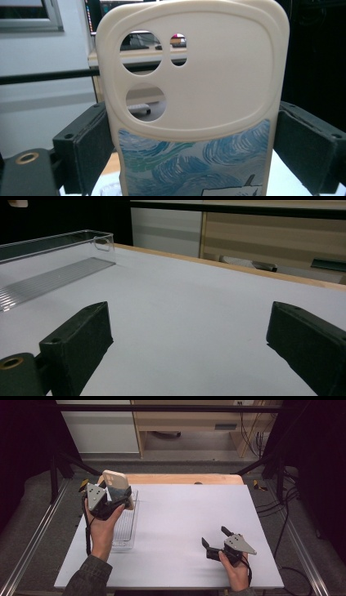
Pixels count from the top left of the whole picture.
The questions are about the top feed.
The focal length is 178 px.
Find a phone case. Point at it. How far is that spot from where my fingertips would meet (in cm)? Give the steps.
Where the fingertips would meet: pixel (188, 109), depth ≈ 11.4 cm
Phone case: pixel (192, 102), depth ≈ 7.6 cm
Ahead = object depth - fingertip depth = 7.6 - 11.4 = -3.8 cm
Right of the fingertips ≈ -0.2 cm
Down from the fingertips ≈ -0.6 cm
Straight-line distance = sqrt(ahead^2 + right^2 + down^2) = sqrt((-3.8)^2 + (-0.2)^2 + (-0.6)^2) = 3.9 cm
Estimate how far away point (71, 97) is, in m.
1.271
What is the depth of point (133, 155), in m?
0.082
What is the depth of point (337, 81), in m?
1.124
